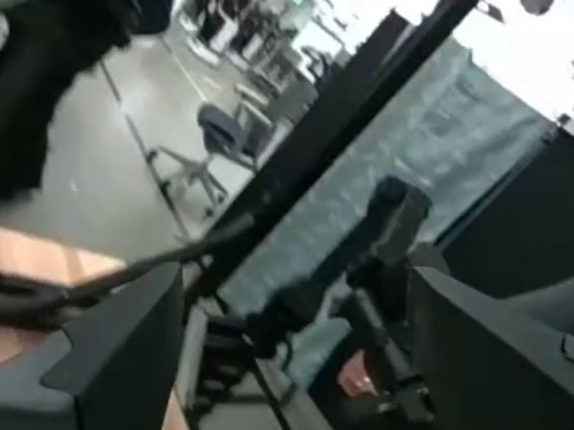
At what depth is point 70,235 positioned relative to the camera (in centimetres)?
244.4

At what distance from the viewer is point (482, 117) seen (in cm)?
227.1

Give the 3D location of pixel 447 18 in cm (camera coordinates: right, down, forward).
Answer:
(19.8, -24.4, 65.4)

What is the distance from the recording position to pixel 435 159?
2334 mm

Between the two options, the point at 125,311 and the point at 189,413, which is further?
the point at 189,413

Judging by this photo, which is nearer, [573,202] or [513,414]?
[513,414]

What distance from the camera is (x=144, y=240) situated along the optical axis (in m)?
2.90

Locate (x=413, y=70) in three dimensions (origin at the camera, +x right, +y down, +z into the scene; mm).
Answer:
(162, -188, 683)

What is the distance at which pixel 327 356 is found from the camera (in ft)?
8.63

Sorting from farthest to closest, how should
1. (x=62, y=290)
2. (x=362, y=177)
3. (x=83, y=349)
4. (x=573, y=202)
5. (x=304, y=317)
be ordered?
1. (x=362, y=177)
2. (x=573, y=202)
3. (x=304, y=317)
4. (x=62, y=290)
5. (x=83, y=349)

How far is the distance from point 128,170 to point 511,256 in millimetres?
2381

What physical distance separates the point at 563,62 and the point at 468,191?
1.96m

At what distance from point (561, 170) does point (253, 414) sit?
1.71 meters

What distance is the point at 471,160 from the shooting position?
7.474 feet

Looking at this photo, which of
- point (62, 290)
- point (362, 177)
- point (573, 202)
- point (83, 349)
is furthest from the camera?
point (362, 177)

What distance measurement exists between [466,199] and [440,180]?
0.451 ft

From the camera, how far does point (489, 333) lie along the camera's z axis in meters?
0.08

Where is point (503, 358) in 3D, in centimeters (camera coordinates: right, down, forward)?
(3.1, 2.0, 7.6)

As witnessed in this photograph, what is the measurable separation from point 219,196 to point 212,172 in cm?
29.4

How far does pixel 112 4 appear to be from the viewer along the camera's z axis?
441mm

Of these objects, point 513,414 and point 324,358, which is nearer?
point 513,414

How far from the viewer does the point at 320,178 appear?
74.5 cm

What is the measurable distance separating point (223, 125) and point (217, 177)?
0.53m
